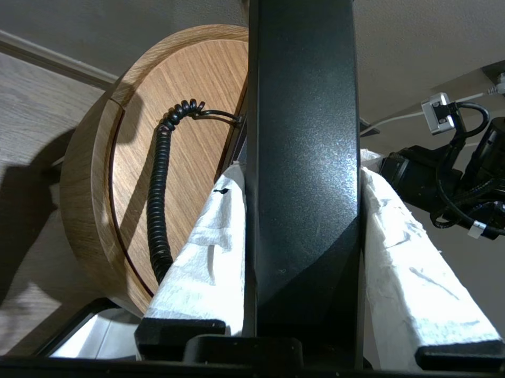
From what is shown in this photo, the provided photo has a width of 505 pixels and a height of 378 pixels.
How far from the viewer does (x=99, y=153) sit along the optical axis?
13.06 inches

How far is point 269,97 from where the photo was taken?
9.7 cm

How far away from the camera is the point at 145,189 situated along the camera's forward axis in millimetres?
362

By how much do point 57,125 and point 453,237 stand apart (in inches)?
41.01

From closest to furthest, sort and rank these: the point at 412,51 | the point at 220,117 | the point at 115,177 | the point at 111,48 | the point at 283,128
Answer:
the point at 283,128
the point at 115,177
the point at 220,117
the point at 412,51
the point at 111,48

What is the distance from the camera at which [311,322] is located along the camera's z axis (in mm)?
89

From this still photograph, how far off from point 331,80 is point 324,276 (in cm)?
5.5

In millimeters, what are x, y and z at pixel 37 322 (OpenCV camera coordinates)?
(-487, 304, 797)

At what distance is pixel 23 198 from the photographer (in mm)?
784

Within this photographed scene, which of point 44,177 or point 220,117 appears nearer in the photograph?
point 220,117

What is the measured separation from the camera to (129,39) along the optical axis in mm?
700

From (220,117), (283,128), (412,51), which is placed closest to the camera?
(283,128)

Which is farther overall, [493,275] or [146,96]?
[493,275]

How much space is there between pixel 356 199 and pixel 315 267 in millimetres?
22

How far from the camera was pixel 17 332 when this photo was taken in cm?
77.5

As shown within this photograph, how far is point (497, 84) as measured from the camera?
2.122 ft

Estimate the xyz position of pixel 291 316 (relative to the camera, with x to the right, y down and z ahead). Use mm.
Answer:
(10, 33, 89)

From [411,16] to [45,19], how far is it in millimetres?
647

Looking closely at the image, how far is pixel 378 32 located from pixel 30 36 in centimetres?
67.2

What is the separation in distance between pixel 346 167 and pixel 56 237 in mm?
878

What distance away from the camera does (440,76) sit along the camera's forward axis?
643 millimetres

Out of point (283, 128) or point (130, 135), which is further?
point (130, 135)

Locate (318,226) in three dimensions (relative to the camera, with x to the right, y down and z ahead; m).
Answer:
(0.018, 0.010, 0.092)
